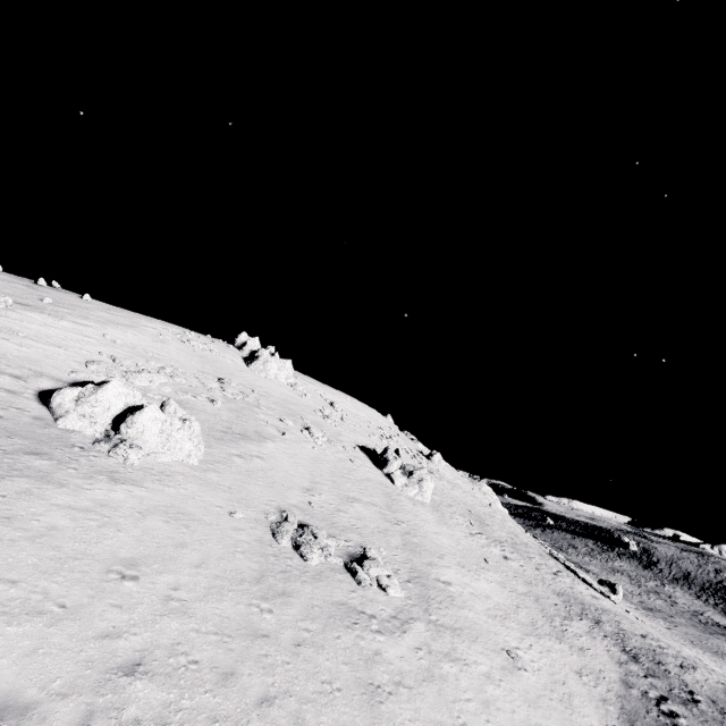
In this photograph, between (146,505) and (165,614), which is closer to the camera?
(165,614)

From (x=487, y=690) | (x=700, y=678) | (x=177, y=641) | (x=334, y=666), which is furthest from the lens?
(x=700, y=678)

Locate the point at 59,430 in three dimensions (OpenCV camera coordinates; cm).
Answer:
(-1349, 300, 1614)

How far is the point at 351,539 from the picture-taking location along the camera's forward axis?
65.8 feet

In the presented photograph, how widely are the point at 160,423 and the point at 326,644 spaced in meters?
12.2

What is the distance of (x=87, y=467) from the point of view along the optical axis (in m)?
14.6

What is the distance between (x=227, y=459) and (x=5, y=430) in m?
9.84

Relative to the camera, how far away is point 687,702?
18656 millimetres

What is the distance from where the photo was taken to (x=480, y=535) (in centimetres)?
3394

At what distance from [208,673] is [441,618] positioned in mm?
11867

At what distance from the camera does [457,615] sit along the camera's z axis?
18.2 metres

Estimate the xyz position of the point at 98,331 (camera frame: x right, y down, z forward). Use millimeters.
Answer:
(-22586, -2660, 30953)

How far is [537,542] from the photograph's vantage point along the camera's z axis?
4644 centimetres

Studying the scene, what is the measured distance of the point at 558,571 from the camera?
33969 mm

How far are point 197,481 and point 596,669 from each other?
23.0 m

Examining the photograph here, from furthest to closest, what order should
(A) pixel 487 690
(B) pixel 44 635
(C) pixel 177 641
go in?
(A) pixel 487 690
(C) pixel 177 641
(B) pixel 44 635

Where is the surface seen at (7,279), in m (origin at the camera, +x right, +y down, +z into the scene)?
(-32.97, -7.73, 33.66)

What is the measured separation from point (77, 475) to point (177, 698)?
938cm

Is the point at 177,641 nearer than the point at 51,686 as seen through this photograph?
No

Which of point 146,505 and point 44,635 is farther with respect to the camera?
point 146,505

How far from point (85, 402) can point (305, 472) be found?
13.7m

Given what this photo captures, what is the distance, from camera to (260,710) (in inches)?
349

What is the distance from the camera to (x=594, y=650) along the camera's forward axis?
21.1 metres
